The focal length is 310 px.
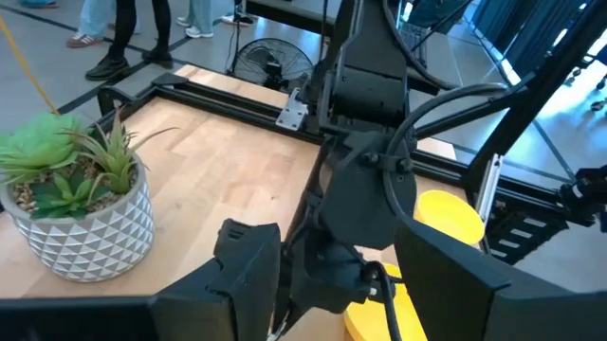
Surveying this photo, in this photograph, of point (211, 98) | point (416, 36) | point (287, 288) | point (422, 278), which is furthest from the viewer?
point (416, 36)

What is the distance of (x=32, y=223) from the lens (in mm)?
285

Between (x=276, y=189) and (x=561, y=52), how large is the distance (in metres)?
0.514

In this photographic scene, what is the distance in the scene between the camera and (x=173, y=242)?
433 millimetres

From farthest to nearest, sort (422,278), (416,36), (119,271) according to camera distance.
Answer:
(416,36), (119,271), (422,278)

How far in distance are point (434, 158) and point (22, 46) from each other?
9.822 feet

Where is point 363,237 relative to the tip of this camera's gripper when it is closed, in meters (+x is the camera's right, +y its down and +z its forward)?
(0.027, 0.022, 0.090)

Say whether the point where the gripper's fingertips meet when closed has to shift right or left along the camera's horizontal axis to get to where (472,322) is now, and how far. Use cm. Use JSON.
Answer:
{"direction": "right", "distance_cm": 2.5}

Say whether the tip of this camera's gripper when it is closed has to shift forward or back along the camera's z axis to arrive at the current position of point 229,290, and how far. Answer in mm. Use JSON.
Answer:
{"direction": "back", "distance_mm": 50}

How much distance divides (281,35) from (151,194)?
81.78 inches

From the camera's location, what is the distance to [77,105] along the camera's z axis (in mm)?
1909

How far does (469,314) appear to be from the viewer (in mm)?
65

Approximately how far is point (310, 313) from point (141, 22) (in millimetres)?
3444

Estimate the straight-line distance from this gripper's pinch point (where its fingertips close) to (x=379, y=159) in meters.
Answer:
0.093

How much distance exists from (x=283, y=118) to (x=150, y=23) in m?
3.047

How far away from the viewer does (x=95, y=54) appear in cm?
239.4

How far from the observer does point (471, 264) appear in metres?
0.068

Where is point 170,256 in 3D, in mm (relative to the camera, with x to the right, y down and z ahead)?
(-186, 113, 418)

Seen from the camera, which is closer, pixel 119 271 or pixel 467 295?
pixel 467 295

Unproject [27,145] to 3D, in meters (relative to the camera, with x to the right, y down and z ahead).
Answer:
(-0.278, -0.028, 0.304)

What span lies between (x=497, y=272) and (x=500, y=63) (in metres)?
5.199

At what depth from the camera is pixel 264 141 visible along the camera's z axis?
650mm

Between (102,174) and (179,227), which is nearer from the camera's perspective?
(102,174)

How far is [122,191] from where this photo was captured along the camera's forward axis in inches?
13.22

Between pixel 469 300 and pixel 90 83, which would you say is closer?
pixel 469 300

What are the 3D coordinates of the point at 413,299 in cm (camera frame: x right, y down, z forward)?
(3.2, 3.8, 9.1)

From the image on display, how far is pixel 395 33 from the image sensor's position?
10.19 inches
